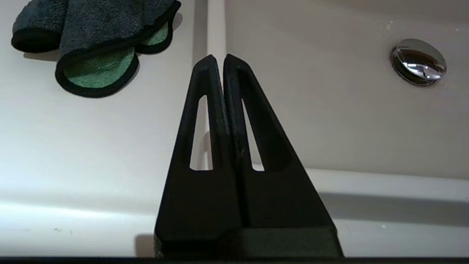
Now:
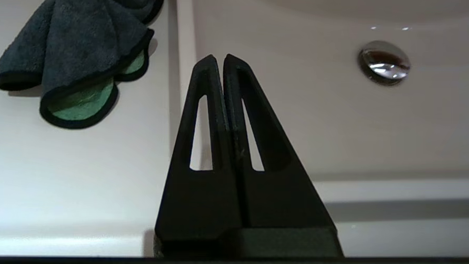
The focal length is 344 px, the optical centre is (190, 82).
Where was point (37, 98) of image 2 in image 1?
[53, 62]
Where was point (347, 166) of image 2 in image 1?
[375, 164]
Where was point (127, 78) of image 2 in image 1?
[148, 50]
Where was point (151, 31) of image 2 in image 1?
[178, 3]
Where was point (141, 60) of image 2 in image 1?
[165, 33]
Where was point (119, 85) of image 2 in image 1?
[140, 56]
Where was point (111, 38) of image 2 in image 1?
[136, 4]
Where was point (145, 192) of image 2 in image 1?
[159, 169]
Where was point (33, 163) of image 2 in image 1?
[44, 128]
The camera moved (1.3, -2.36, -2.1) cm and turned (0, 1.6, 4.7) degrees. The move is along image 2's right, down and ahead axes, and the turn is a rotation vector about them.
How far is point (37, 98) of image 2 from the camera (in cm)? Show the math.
Same point in image 1: (53, 62)
Lens distortion: small
With the camera's turn undone = (53, 62) rotated by (0, -1.6, -4.7) degrees = (41, 74)
Disparity in y = 74 - 98 = -24 px
Pixels from centre = 74 - 82 = -8 px
Depth = (focal length * move down - pixels from centre * move ahead) / disparity = (344 * (-2.36) - (-8) * (-2.1)) / (-24) = (-811.84 - 16.8) / (-24) = -828.64 / (-24) = 34.5 cm
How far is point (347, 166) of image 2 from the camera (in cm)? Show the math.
Same point in image 1: (375, 164)
Lens distortion: small
With the camera's turn undone = (375, 164) rotated by (0, -1.6, -4.7) degrees = (369, 148)
Disparity in x = 369 - 347 = 22 px
Pixels from centre = 369 - 190 = 179 px
Depth = (focal length * move right - pixels from centre * move ahead) / disparity = (344 * 1.3 - 179 * (-2.1)) / 22 = (447.2 - (-375.9)) / 22 = 823.1 / 22 = 37.4 cm
